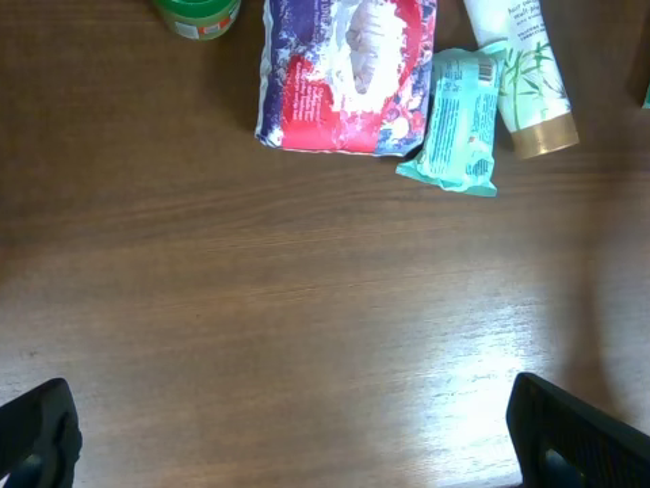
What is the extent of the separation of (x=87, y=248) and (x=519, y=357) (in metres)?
0.424

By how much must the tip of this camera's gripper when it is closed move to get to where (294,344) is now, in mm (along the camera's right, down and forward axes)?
(-22, 60, 314)

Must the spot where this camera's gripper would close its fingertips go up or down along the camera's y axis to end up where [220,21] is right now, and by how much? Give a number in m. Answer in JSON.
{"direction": "up", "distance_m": 0.193}

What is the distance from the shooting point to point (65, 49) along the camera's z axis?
332 millimetres

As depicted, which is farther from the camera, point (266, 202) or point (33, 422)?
point (266, 202)

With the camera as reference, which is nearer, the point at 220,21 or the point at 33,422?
the point at 33,422

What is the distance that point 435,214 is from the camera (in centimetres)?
41.4

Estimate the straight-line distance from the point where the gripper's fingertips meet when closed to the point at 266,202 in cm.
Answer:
29.9

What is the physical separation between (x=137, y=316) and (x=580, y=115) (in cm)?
44.6

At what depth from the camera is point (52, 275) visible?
0.357m

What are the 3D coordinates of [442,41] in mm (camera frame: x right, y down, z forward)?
(101, -176, 389)

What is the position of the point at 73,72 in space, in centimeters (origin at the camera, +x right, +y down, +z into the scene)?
(-20.1, -13.7, 33.6)

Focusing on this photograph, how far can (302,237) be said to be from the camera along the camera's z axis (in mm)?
393

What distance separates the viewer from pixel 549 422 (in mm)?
84

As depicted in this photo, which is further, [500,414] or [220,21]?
[500,414]

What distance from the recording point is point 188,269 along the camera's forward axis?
37.8 centimetres

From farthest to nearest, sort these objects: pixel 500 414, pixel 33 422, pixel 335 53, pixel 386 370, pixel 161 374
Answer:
pixel 500 414 → pixel 386 370 → pixel 161 374 → pixel 335 53 → pixel 33 422

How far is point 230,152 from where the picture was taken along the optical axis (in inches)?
14.56

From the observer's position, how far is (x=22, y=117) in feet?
1.094

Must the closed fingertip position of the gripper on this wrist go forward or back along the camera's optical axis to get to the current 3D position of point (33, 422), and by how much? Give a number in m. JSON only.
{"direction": "back", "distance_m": 0.019}

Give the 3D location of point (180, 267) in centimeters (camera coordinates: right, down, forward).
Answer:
(-12.6, 2.1, 37.7)

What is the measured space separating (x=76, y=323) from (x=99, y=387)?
0.204 feet

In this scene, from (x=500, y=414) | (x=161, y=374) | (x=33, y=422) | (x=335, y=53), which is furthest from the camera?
(x=500, y=414)

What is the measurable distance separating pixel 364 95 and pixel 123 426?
0.354 meters

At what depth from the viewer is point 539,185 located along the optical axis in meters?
0.429

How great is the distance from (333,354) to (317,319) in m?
0.039

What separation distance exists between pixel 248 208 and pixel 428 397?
0.851 ft
